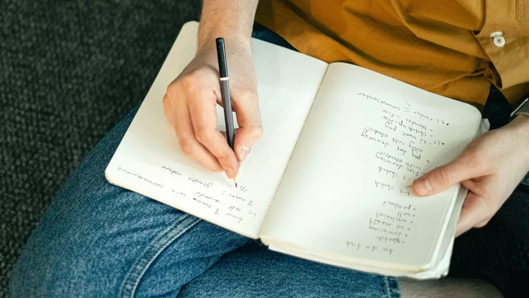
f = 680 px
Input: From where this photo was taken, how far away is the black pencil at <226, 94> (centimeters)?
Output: 52.7 centimeters.
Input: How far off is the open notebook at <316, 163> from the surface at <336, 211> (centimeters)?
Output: Around 4.3 centimeters.
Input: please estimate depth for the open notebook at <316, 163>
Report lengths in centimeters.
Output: Approximately 54.8 centimeters.
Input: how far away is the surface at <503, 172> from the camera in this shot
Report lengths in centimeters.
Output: I'd say 54.1 centimeters.
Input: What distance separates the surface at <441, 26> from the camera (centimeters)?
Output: Around 55.6 centimeters.
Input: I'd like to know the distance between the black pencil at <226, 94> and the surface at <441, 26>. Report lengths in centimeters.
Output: Close to 18.7 centimeters.
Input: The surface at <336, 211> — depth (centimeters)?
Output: I'd say 53.1 centimeters.
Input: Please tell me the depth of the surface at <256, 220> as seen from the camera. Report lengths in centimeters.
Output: Approximately 53.5 centimeters.
